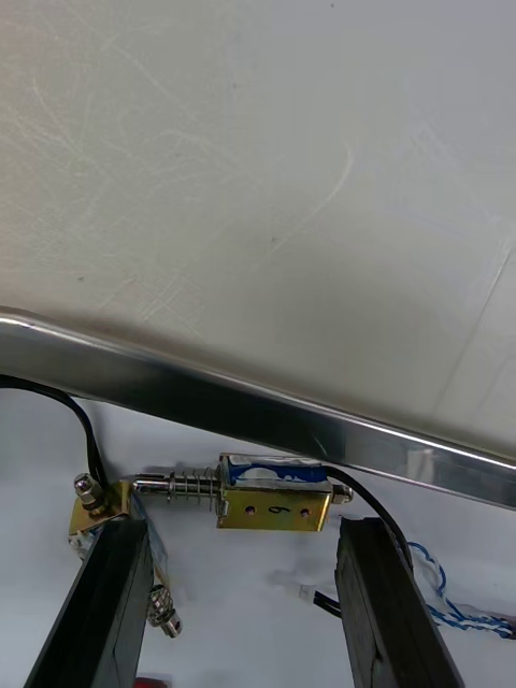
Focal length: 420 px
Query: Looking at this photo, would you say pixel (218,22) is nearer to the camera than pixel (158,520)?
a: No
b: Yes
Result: b
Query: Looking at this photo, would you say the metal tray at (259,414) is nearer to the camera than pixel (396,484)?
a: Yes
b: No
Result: a
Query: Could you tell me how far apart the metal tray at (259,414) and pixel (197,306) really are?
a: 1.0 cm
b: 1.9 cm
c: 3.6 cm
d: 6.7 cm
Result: c
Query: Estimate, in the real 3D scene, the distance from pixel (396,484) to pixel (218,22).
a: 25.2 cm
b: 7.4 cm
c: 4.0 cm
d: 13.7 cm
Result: d
